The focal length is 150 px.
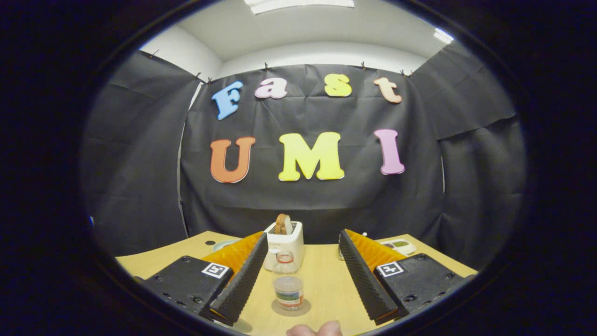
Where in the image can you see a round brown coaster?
(305, 307)

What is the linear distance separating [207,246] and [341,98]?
1.222 meters

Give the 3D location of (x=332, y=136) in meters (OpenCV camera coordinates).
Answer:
(0.162, -0.239, 0.814)

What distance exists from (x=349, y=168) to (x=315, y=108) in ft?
1.552

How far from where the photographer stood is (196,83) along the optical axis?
3.188ft

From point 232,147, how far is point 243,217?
49.2 cm

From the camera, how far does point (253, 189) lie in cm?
80.9

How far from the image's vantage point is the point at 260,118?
35.23 inches

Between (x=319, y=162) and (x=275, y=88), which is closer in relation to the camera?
(x=319, y=162)

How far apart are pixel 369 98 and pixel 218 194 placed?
1207mm

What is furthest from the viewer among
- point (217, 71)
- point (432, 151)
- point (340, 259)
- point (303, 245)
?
point (217, 71)

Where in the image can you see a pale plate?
(225, 243)

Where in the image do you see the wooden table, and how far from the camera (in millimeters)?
(326, 284), 331 millimeters

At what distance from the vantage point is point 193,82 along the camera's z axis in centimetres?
94.0

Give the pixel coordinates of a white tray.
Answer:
(399,245)

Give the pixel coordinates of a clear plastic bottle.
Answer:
[287,280]

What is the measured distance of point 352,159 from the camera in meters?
0.776

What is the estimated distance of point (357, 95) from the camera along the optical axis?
33.65 inches

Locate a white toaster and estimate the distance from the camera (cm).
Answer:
(287,242), 40.5 cm

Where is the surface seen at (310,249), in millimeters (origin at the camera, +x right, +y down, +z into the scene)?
(31, 371, 575)

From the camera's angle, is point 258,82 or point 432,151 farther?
point 258,82

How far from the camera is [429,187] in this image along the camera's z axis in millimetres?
688

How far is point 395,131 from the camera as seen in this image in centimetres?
76.2
